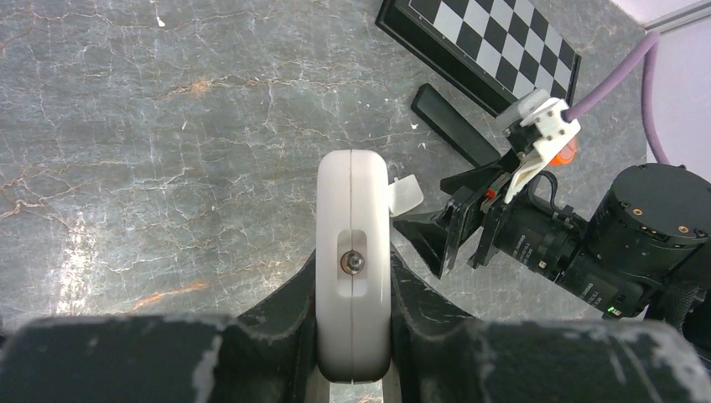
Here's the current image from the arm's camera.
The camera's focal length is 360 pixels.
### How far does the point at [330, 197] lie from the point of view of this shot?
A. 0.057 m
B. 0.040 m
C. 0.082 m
C.

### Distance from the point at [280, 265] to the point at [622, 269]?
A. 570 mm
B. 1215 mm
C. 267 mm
C.

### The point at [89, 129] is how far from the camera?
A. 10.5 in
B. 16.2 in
A.

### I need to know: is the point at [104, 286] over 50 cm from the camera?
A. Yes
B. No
B.

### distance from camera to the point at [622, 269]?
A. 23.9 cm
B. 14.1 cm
A.

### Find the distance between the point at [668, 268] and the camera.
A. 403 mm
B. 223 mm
B.

